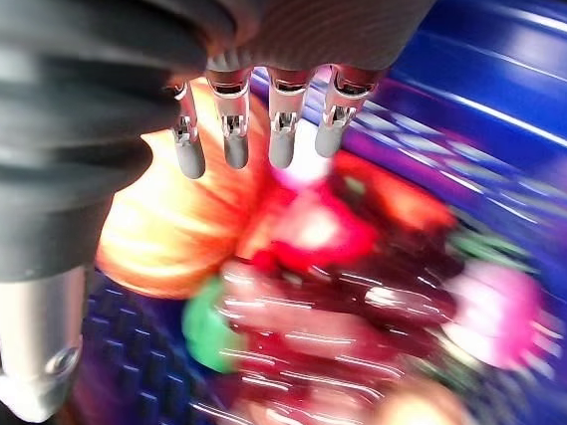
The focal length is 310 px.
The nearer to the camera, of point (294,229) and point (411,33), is point (411,33).
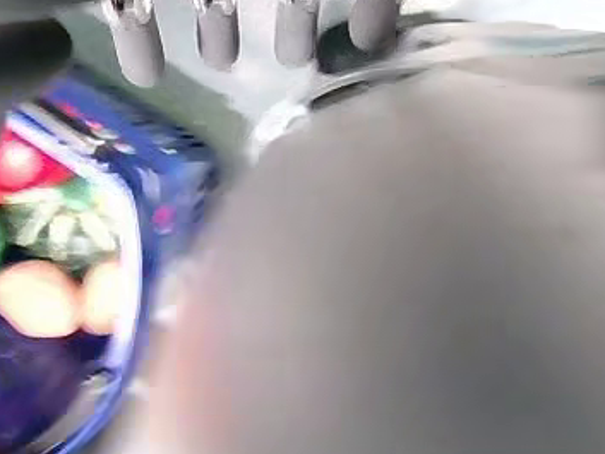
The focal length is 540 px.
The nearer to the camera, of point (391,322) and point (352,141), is point (391,322).
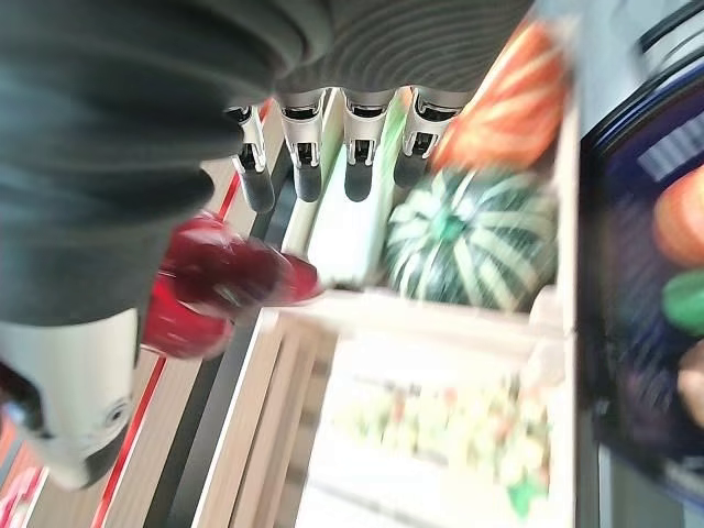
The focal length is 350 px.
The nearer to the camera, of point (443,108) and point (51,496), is point (443,108).
